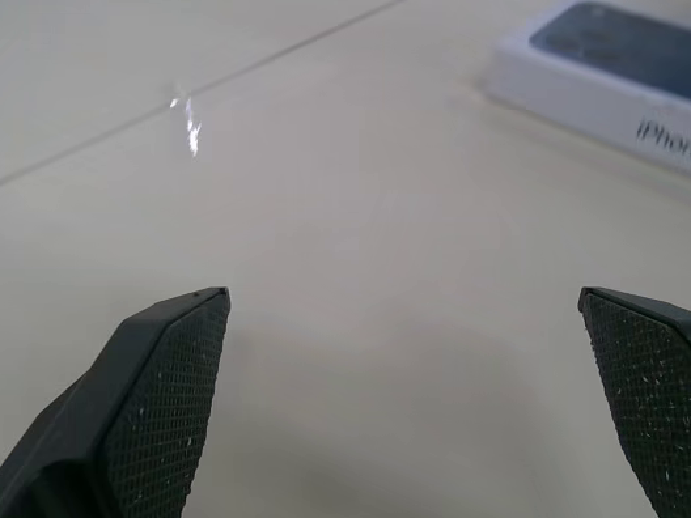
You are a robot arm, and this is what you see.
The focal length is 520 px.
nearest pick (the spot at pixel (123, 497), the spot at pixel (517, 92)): the spot at pixel (123, 497)
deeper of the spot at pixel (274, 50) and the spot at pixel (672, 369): the spot at pixel (274, 50)
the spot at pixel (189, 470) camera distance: 7.9 cm
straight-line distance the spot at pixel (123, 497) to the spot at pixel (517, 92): 23.3 cm
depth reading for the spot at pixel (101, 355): 7.0 cm
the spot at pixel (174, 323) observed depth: 7.7 cm
